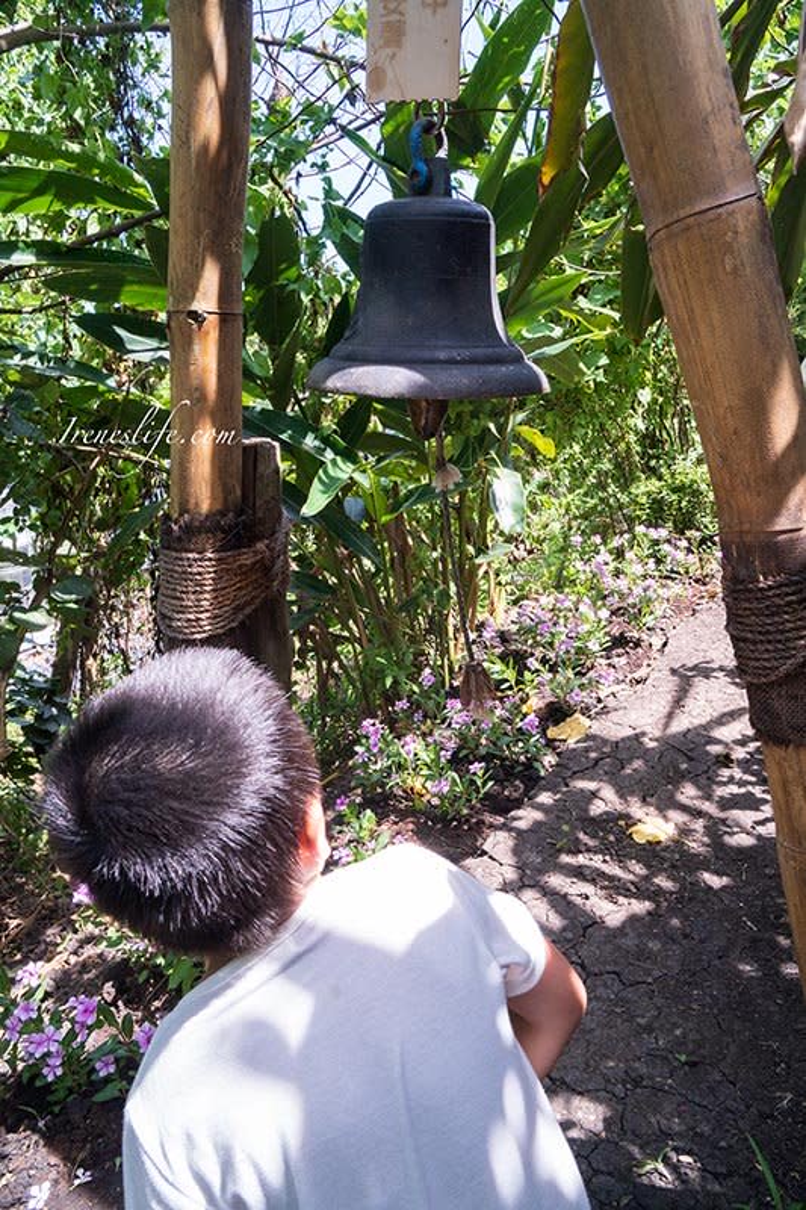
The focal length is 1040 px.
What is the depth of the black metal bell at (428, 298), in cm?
151.2
